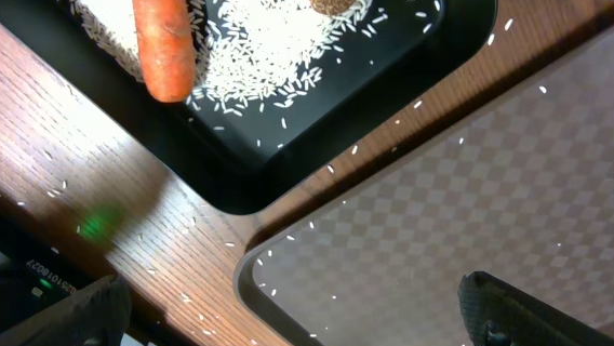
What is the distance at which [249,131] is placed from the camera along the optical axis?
229 millimetres

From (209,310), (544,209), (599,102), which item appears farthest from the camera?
(209,310)

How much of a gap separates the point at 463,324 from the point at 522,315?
301mm

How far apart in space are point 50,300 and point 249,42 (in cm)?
23.8

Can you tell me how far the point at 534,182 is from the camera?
0.261 meters

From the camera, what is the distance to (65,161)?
9.30 inches

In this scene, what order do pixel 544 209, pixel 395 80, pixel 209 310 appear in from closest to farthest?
pixel 395 80
pixel 544 209
pixel 209 310

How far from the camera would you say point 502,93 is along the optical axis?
22.8 cm

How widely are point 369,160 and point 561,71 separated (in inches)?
5.16

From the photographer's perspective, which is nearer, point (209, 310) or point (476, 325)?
point (476, 325)

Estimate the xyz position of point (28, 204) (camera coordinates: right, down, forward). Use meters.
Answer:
(-0.207, 0.024, 0.252)

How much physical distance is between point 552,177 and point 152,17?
0.283 metres

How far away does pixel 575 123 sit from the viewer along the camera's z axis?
0.240m

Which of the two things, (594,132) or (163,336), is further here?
(163,336)

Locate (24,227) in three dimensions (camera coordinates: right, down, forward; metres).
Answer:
(-0.217, 0.042, 0.260)

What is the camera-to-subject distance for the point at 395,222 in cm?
27.1

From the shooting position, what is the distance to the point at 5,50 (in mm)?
200

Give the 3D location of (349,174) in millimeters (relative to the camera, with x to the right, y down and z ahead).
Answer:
(30, 1, 251)

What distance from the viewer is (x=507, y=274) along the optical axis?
0.304 meters

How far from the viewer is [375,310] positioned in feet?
1.042

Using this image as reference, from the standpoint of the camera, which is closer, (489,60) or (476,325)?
(476,325)

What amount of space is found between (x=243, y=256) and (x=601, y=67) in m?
0.271

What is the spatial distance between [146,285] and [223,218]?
101mm
